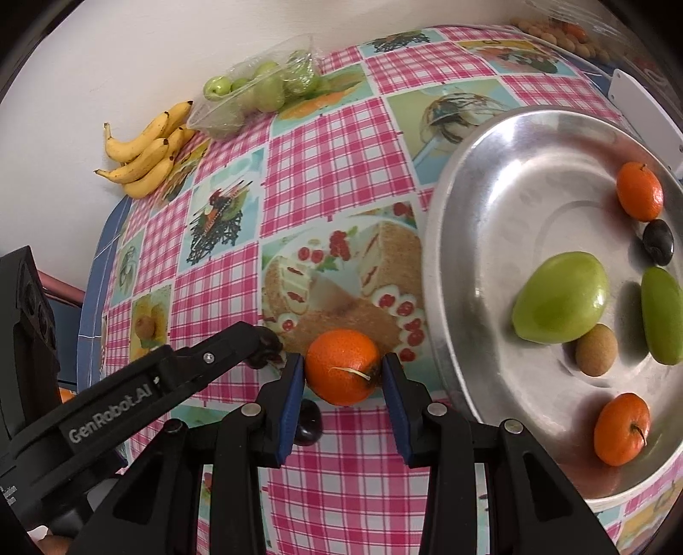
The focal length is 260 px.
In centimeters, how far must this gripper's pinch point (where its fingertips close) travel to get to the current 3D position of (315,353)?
1.9

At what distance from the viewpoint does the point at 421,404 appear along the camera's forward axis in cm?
8.1

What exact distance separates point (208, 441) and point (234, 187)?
0.25 meters

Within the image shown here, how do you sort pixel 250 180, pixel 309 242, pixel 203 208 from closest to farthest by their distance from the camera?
pixel 309 242
pixel 250 180
pixel 203 208

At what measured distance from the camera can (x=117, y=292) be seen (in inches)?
12.88

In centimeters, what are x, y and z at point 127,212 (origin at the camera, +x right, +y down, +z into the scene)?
(-48.7, -18.6, 43.0)

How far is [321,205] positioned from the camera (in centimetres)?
18.6

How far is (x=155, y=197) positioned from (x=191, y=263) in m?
0.25

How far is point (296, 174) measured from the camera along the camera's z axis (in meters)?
0.21

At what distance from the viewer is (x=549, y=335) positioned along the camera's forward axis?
90mm

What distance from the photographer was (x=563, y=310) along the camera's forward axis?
82 millimetres

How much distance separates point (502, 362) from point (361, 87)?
0.902ft

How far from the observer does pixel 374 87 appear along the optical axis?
204 mm

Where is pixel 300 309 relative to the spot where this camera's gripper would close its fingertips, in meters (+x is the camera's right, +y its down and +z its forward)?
(-0.027, -0.026, 0.041)

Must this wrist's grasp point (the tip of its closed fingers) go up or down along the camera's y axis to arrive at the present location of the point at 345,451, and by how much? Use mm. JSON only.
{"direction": "down", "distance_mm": 55}

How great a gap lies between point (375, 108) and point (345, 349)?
0.697 feet

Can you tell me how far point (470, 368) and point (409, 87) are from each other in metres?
0.25

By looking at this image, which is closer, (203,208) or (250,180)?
(250,180)

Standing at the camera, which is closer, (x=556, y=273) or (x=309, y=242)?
(x=556, y=273)

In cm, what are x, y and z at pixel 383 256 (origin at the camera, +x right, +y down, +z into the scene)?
(2.6, -2.2, 15.6)

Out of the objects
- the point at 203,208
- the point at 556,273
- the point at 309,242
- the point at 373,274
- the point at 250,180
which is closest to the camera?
the point at 556,273

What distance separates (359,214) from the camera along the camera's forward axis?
0.17m

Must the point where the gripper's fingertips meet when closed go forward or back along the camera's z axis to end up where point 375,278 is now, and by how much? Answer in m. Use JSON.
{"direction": "forward", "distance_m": 0.025}

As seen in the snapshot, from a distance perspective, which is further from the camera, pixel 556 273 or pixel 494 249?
pixel 494 249

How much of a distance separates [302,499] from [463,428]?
0.13 meters

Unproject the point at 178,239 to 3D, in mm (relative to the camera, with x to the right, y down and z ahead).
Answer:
(-193, -65, 265)

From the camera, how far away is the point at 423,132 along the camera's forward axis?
16.8cm
